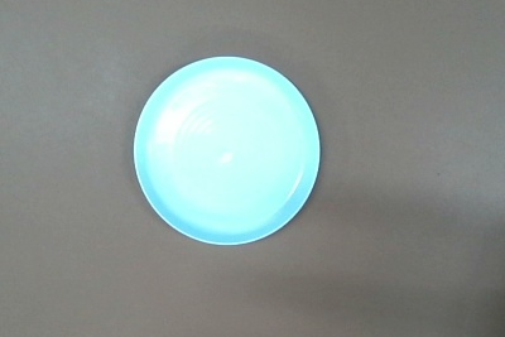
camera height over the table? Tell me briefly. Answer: It's 0.51 meters up.
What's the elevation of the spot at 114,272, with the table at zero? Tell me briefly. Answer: It's 0.00 meters up.
